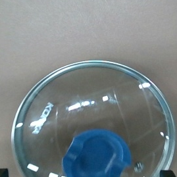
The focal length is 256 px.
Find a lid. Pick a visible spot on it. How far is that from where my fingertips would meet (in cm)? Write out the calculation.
Where the fingertips would meet: at (85, 175), depth ≈ 16.4 cm
Lid: at (99, 108), depth ≈ 26.7 cm
Forward = object depth - fingertip depth = 26.7 - 16.4 = 10.3 cm
Right of the fingertips ≈ 0.9 cm
Down from the fingertips ≈ -3.1 cm
Distance = sqrt(forward^2 + right^2 + down^2) = sqrt(10.3^2 + 0.9^2 + (-3.1)^2) = 10.8 cm
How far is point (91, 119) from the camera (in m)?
0.268
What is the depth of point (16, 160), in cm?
26.2
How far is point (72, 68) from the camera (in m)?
0.260
